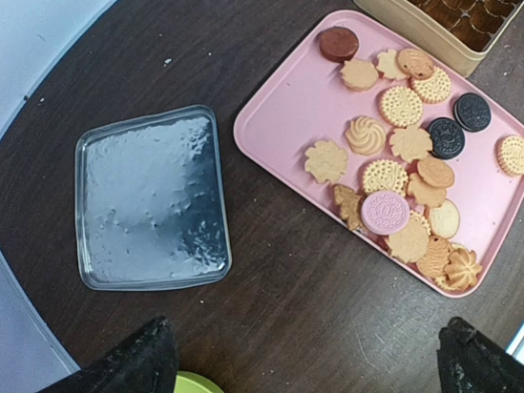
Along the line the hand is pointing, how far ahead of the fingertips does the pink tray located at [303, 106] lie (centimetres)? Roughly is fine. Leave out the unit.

27

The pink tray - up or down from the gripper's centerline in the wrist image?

up

